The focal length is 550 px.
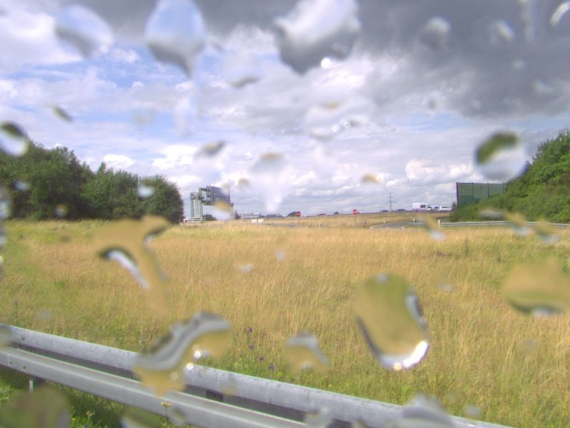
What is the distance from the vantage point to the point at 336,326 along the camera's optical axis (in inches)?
354

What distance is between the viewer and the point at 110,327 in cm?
826

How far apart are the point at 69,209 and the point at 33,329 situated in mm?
66474

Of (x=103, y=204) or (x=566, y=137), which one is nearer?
(x=566, y=137)

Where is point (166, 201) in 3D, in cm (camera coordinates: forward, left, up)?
(7806, 1688, 167)

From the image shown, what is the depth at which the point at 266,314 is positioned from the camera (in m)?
9.81

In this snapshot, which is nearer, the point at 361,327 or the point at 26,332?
the point at 26,332

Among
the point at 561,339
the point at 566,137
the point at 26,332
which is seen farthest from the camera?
the point at 566,137

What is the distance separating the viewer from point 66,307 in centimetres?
1017

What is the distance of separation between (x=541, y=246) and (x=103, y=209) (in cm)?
5932

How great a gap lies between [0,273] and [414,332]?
12.4 metres

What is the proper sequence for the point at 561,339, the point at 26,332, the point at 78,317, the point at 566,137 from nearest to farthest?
the point at 26,332 → the point at 561,339 → the point at 78,317 → the point at 566,137

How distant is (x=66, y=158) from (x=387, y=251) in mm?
60903

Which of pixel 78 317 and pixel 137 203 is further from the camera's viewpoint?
pixel 137 203

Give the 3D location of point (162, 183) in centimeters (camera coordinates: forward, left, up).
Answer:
(7833, 1746, 413)

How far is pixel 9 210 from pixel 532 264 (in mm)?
63558

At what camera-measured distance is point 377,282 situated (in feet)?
53.5

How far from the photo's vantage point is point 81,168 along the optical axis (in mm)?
75547

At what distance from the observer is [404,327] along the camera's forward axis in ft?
31.3

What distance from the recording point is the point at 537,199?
64.4 metres

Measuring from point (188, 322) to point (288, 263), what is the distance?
11.0 m

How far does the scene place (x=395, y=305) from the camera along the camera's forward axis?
12.4 m

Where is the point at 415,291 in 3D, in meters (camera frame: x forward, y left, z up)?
(15.08, -3.57, -2.05)
